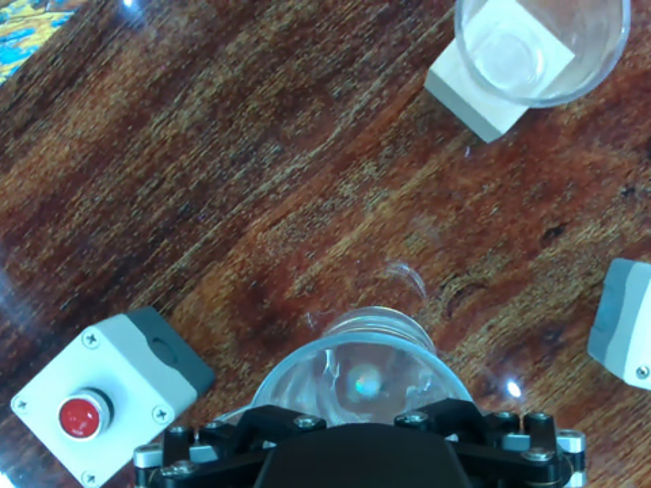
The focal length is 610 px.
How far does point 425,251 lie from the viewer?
1.401 ft

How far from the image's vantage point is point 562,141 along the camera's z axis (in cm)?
41.1

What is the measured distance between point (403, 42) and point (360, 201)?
0.11 m

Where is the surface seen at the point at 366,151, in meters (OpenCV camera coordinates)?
(0.029, -0.065, 0.427)

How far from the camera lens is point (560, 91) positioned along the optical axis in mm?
273

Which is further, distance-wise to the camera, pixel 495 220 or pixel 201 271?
pixel 201 271

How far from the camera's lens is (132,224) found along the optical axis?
0.45 meters

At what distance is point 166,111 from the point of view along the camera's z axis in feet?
1.45

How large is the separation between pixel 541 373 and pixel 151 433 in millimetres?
261

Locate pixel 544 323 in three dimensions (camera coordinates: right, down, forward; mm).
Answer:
(153, 56, 420)

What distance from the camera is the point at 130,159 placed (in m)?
0.45

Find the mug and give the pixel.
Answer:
[360, 380]

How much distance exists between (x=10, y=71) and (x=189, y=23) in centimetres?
13.5

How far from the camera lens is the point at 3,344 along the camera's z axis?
1.537ft

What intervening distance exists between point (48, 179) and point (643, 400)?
45.1 cm

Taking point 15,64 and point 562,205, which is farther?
point 15,64

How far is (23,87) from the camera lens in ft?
1.50

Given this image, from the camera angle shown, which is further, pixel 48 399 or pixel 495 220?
pixel 495 220
